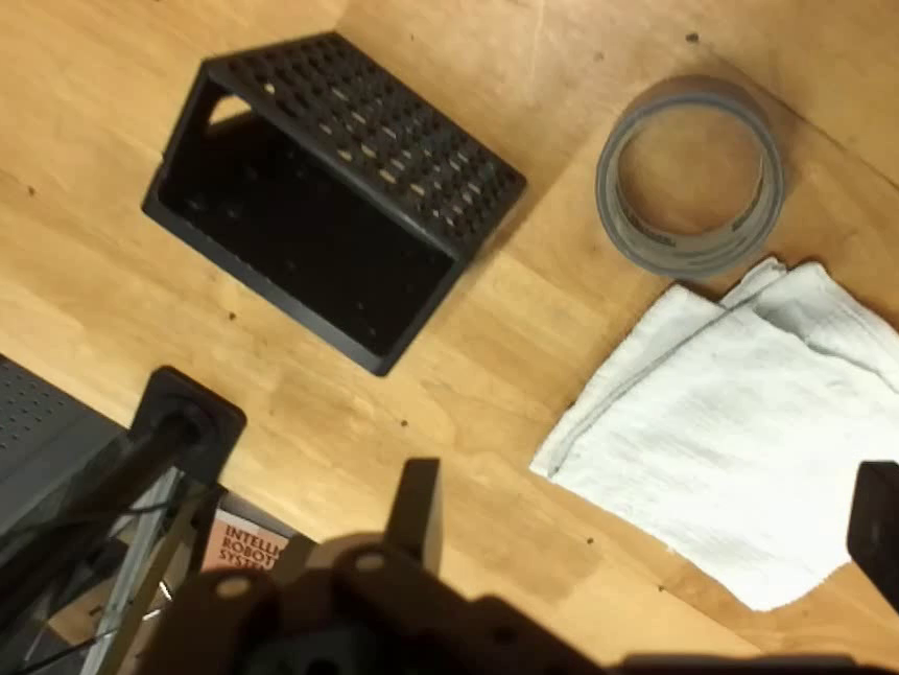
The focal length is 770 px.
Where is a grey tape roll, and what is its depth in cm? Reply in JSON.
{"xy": [675, 254], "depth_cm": 41.0}
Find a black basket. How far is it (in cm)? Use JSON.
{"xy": [410, 189], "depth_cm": 34.4}
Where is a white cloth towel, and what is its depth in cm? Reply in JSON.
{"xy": [763, 388], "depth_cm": 45.8}
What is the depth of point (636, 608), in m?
0.587
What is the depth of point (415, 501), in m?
0.135
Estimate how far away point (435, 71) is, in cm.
42.0
